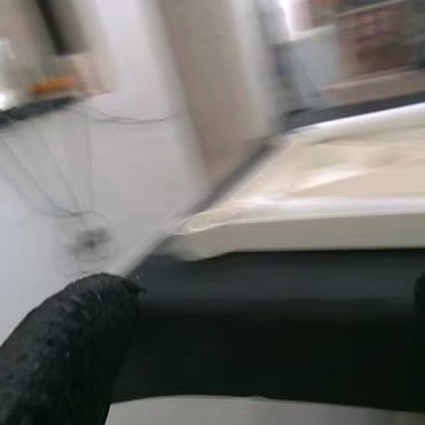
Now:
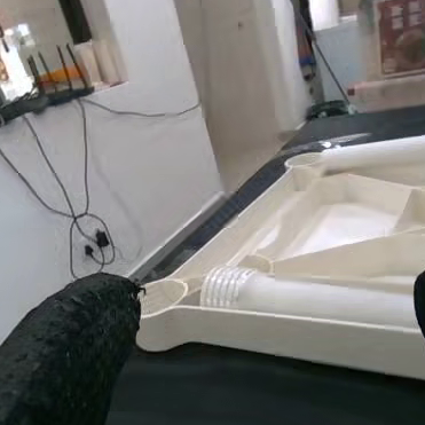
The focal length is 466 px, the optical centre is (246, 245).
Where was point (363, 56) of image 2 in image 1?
[336, 62]
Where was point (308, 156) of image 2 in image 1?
[304, 130]
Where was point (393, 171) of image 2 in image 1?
[368, 136]
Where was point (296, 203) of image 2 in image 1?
[298, 159]
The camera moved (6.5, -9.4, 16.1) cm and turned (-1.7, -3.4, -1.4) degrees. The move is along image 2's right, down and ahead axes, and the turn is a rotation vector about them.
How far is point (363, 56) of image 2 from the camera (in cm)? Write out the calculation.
In image 1: (336, 62)
Lens distortion: small
Corrected for the turn = (336, 62) rotated by (1.7, 3.4, 1.4) degrees = (371, 46)
Shift in y = 46 - 56 = -10 px
Pixels from centre = 46 - 245 = -199 px
Depth = (focal length * move down - pixels from centre * move ahead) / shift = (466 * (-9.4) - (-199) * 16.1) / (-10) = (-4380.4 - (-3203.9)) / (-10) = -1176.5 / (-10) = 117.7 cm
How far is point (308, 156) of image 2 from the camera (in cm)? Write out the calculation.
In image 1: (304, 130)
Lens distortion: small
Corrected for the turn = (304, 130) rotated by (1.7, 3.4, 1.4) degrees = (336, 116)
Shift in y = 116 - 156 = -40 px
Pixels from centre = 116 - 245 = -129 px
Depth = (focal length * move down - pixels from centre * move ahead) / shift = (466 * (-9.4) - (-129) * 16.1) / (-40) = (-4380.4 - (-2076.9)) / (-40) = -2303.5 / (-40) = 57.6 cm
